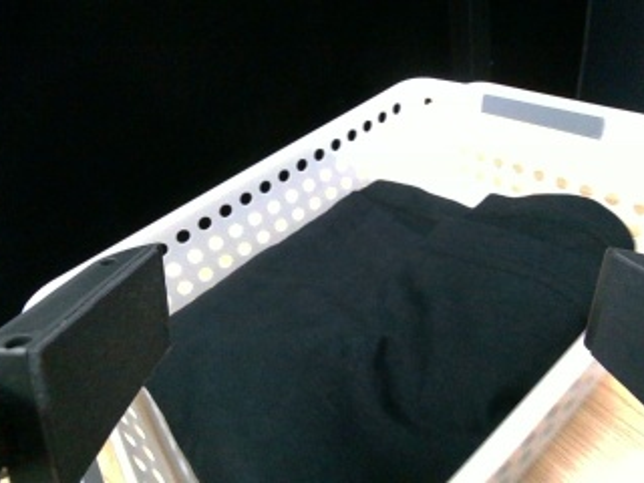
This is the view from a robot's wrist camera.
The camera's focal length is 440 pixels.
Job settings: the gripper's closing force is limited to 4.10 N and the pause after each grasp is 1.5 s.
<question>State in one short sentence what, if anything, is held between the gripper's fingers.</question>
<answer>Nothing appears to be held between the gripper's fingers.</answer>
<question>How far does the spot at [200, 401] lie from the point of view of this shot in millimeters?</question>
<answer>195mm.</answer>
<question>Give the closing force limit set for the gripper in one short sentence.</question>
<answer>The gripper's closing force limit is 4.10 N.</answer>
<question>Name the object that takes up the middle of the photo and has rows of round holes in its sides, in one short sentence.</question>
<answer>It is a white plastic basket.</answer>
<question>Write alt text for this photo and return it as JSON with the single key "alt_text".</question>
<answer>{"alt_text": "Two black gripper fingers over a white perforated basket with dark fabric inside, on a wooden surface."}</answer>
